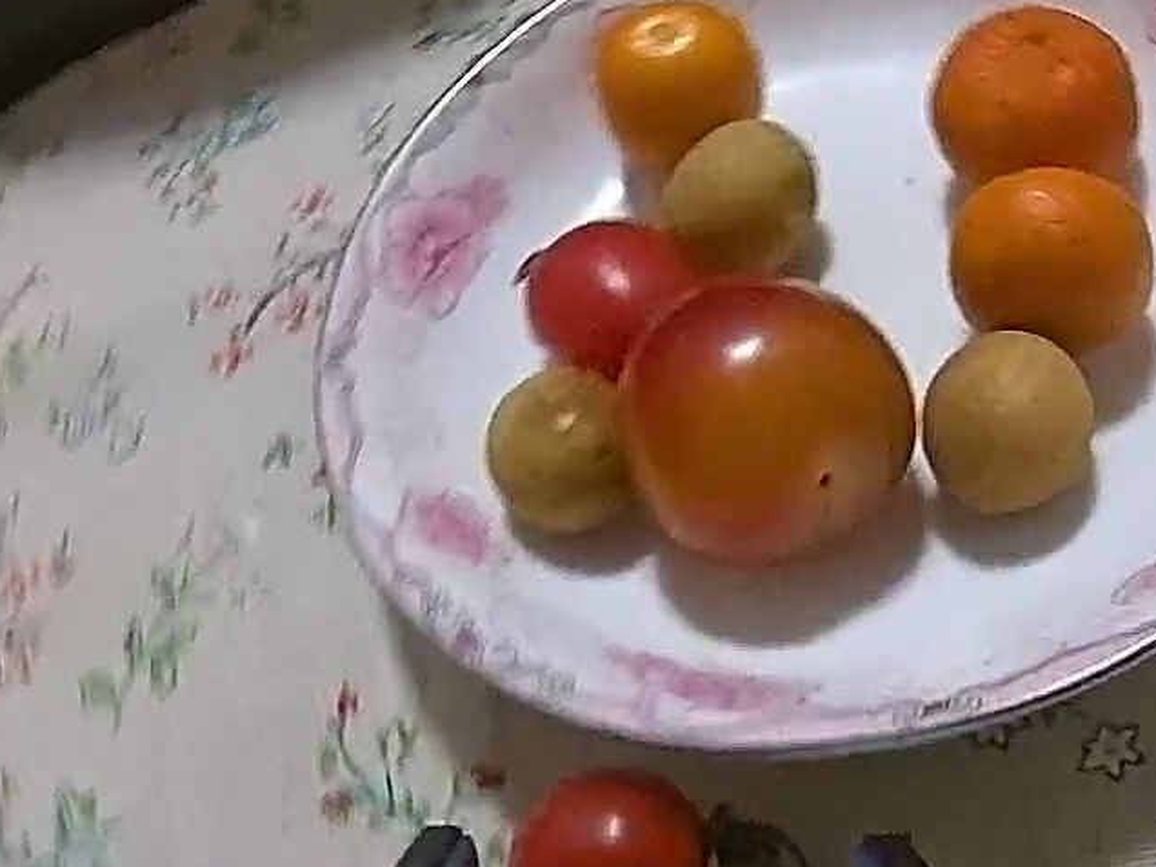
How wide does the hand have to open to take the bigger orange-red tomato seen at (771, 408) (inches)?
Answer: 1.6 inches.
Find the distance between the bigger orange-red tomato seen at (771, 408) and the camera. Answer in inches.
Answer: 7.2 inches.
